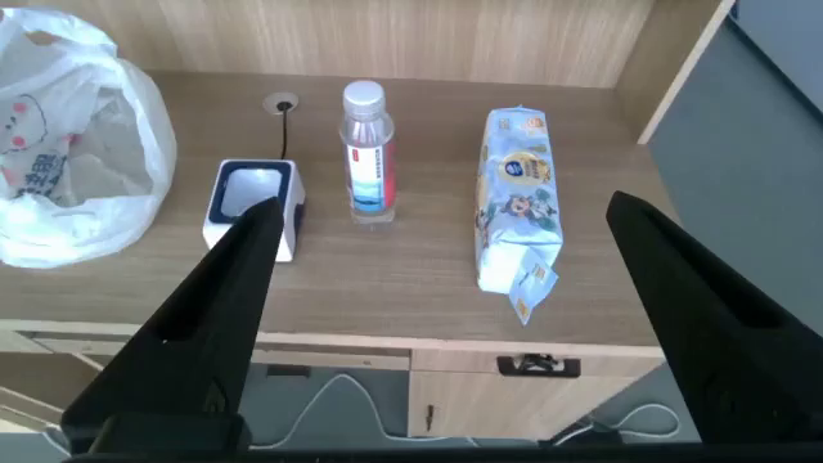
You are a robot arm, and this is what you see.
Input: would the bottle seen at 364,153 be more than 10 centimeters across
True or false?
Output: false
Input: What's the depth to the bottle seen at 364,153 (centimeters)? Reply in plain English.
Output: The depth of the bottle seen at 364,153 is 42.9 centimeters.
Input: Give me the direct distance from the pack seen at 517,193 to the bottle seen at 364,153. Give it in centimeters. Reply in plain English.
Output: The bottle seen at 364,153 lies at a distance from the pack seen at 517,193 of about 18.1 centimeters.
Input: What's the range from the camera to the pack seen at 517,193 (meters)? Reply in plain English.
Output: The pack seen at 517,193 is at a depth of 0.483 meters.
